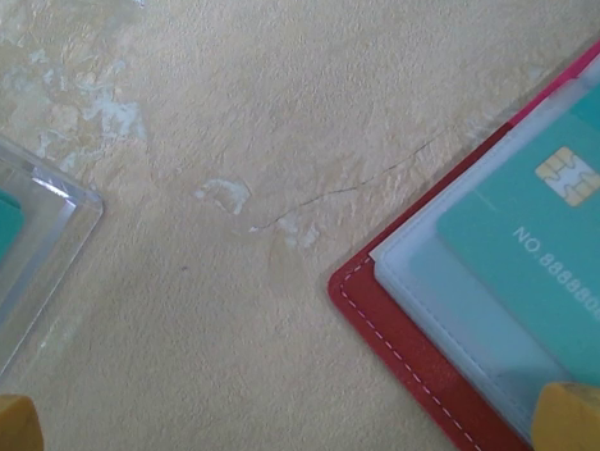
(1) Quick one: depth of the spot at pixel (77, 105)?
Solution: Approx. 5.9 in.
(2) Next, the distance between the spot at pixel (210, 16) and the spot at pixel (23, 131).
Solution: Approx. 2.7 in.
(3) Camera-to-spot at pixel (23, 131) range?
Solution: Approx. 6.0 in.
